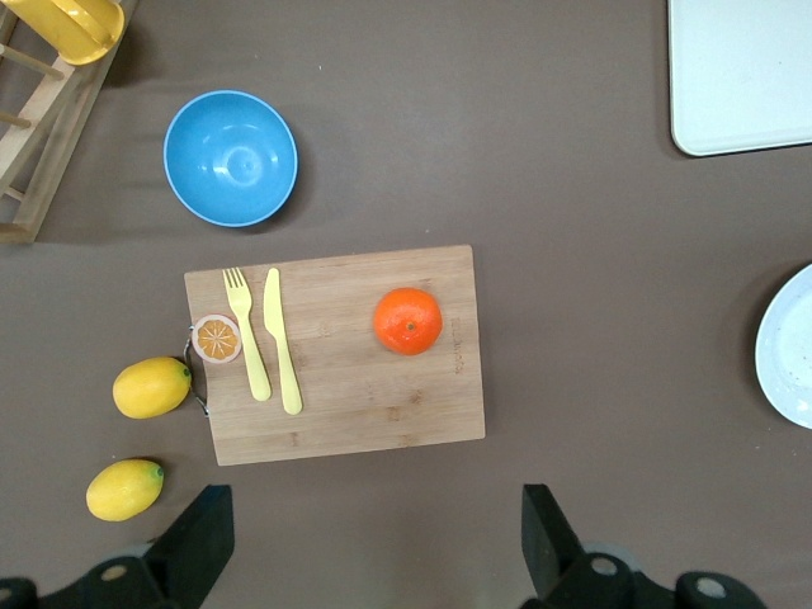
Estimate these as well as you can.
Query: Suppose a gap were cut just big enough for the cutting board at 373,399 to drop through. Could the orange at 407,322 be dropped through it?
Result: Yes.
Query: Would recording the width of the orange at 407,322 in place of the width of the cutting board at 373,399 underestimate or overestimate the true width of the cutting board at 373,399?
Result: Underestimate.
